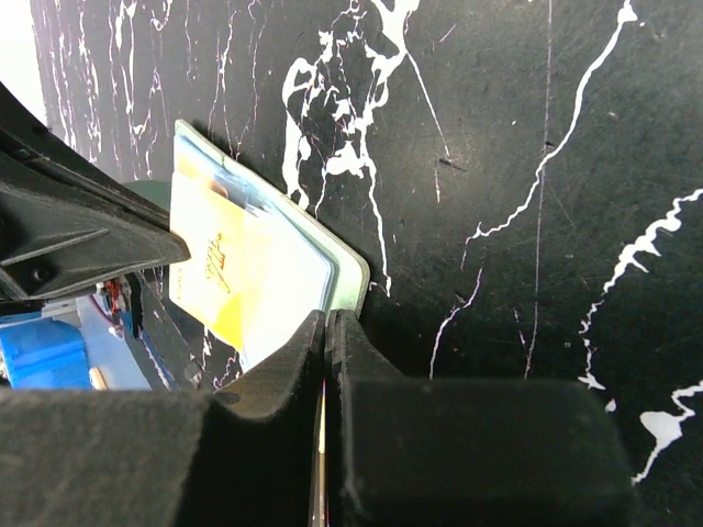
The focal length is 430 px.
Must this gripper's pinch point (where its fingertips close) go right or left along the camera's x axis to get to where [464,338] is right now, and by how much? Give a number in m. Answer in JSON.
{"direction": "right", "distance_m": 0.040}

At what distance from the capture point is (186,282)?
0.220 metres

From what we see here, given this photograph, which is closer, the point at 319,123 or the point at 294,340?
the point at 294,340

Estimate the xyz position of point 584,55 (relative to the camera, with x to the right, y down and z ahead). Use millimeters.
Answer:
(47, -43, 86)

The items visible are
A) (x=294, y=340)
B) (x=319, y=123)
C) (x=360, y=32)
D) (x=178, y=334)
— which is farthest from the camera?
(x=178, y=334)

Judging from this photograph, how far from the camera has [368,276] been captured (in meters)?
0.148

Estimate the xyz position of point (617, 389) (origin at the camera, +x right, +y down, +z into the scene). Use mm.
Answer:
(59, 27, 95)

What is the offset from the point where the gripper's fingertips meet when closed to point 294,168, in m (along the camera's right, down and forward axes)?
(-0.014, -0.056, 0.021)

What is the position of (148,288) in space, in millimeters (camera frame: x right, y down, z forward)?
(-177, 18, 375)

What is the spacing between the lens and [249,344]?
202 millimetres

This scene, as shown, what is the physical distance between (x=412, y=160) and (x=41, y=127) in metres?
0.175

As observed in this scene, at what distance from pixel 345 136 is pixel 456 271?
0.059 meters

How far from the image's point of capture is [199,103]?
8.75 inches

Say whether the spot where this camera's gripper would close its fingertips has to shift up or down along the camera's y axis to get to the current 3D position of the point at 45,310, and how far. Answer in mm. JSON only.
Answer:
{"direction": "down", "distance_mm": 58}

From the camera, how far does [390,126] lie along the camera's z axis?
129 mm

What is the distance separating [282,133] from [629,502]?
6.47 inches

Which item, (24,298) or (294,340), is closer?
(294,340)

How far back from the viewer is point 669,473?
90mm

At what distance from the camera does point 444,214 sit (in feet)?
0.395

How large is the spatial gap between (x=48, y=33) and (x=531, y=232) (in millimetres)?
572

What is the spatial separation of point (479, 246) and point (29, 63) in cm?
69.7

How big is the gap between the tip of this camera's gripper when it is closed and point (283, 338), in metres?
0.037

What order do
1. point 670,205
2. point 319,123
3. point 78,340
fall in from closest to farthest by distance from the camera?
point 670,205 < point 319,123 < point 78,340

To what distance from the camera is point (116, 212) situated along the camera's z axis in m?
0.191

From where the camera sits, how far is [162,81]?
0.829ft
